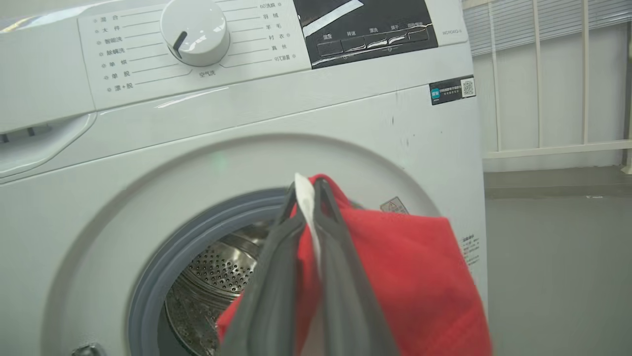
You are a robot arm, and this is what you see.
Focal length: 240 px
Between the point at [402, 186] and the point at [210, 217], how far is it in centimetres? Answer: 21.3 cm
Who is nearer to the camera, the point at [112, 338] or the point at [90, 22]? Answer: the point at [90, 22]
Which object, the point at [450, 111] or the point at [281, 114], has more distance to the camera? Answer: the point at [450, 111]
What's the camera-distance offset of the point at [402, 186] beyond the point at [210, 217] in centimetres? Answer: 4.2 cm
Tell me how far into the scene the point at [266, 73] sits, measured from the camera. [centimetres] Answer: 22.0 cm
Give the 3D distance separating the point at [266, 73] and the point at [112, 338]. [centimetres] Answer: 31.4 cm
